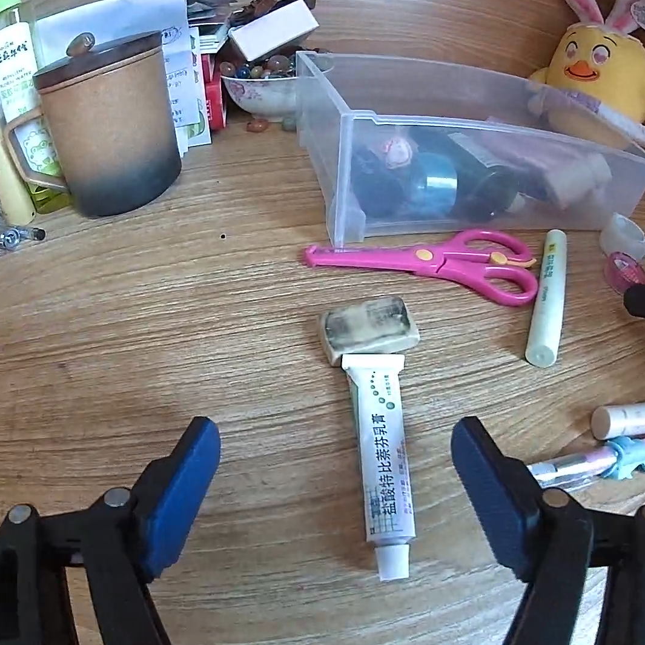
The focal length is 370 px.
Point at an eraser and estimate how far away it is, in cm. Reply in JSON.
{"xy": [370, 328], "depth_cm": 15.3}
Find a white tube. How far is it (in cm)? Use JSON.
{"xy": [384, 449], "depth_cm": 11.9}
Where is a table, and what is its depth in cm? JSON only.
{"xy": [106, 328], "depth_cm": 16.0}
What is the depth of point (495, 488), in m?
0.077
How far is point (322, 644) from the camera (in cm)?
8.7
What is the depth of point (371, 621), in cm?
9.2
